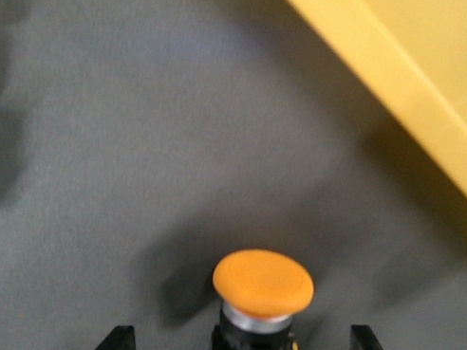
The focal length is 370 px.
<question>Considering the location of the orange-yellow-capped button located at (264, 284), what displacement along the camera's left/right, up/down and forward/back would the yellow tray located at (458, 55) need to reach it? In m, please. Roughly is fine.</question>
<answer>left: 0.07, down: 0.09, back: 0.00</answer>
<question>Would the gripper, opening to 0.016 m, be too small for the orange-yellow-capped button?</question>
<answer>yes</answer>
